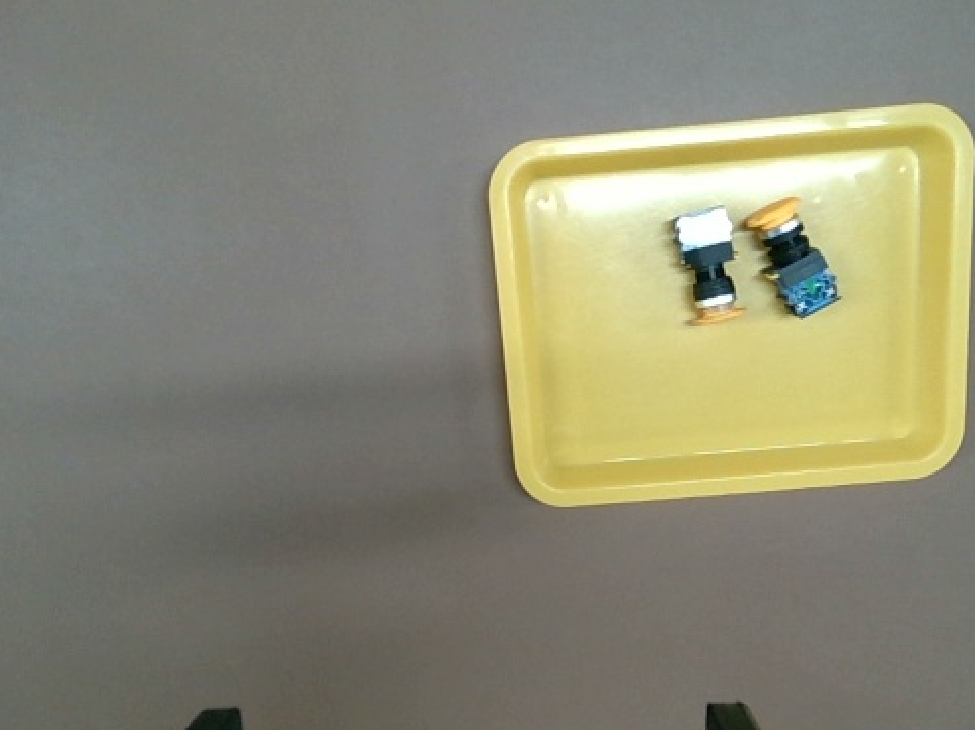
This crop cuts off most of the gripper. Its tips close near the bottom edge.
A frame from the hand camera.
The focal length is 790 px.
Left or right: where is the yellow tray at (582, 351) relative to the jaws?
Right.
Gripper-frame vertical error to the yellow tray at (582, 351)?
Up: 7.1 centimetres.
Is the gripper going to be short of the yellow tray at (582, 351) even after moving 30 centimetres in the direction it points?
Yes.
